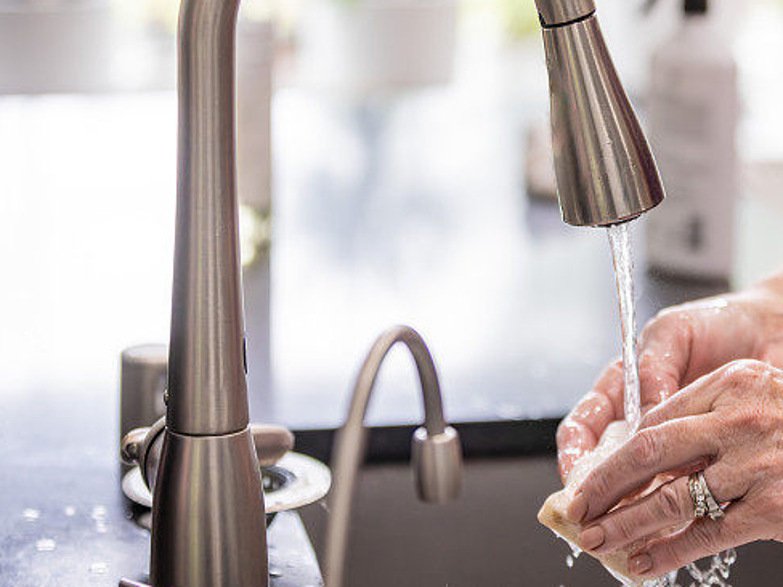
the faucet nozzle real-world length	95 mm.
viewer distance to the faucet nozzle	1066 mm.
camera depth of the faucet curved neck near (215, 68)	1074 mm.
